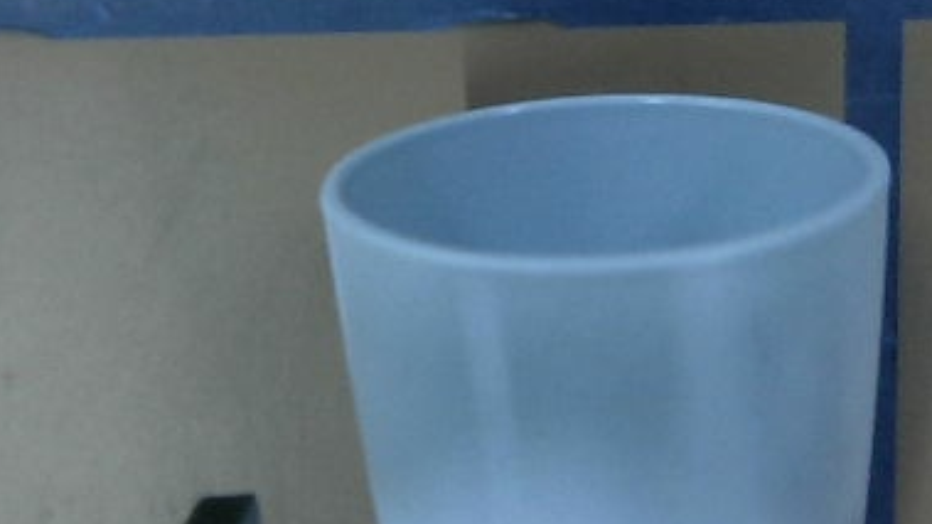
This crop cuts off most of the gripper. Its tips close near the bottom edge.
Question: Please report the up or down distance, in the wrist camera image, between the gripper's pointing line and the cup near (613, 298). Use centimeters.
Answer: Up 3.8 cm.

